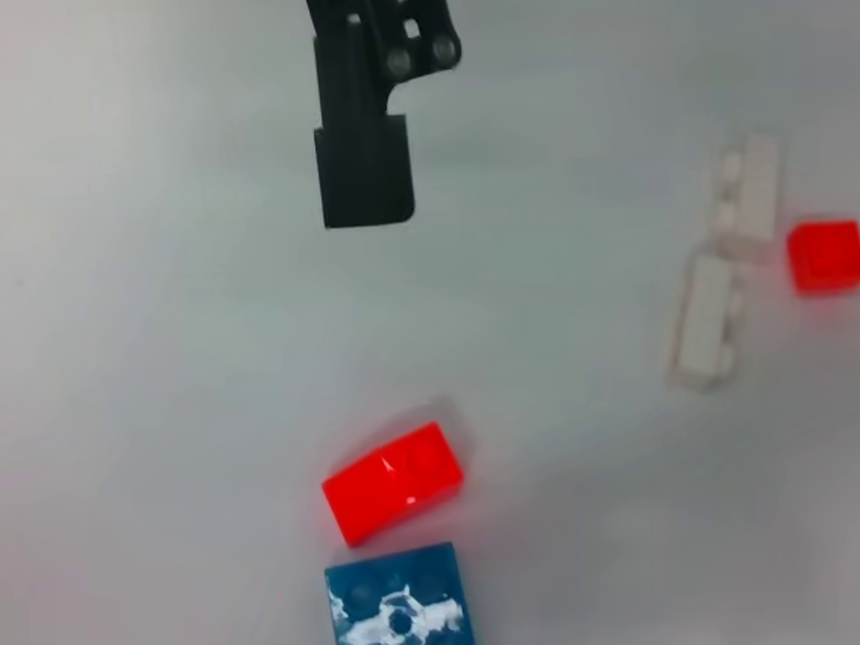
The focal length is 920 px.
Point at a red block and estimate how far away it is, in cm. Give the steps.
Pixel: (414, 471)
Opposite edges: (333, 515), (451, 452)
Span in the image = √((451 - 333)² + (515 - 452)²) = 134 px
Actual span ≈ 3.1 cm
Depth = focal length × actual span / span in the image = 920 × 3.1 / 134 = 21.3 cm
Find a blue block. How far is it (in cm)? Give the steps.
Pixel: (404, 598)
Opposite edges: (333, 617), (463, 593)
Span in the image = √((463 - 333)² + (617 - 593)²) = 132 px
Actual span ≈ 3.0 cm
Depth = focal length × actual span / span in the image = 920 × 3.0 / 132 = 20.9 cm
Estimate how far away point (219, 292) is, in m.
0.25
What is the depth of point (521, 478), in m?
0.23
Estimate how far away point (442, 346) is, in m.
0.24
